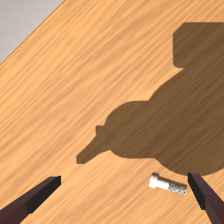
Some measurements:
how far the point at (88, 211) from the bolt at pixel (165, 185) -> Around 6.6 cm
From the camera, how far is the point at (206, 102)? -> Around 17.0 cm
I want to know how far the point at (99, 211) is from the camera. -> Around 19.1 cm
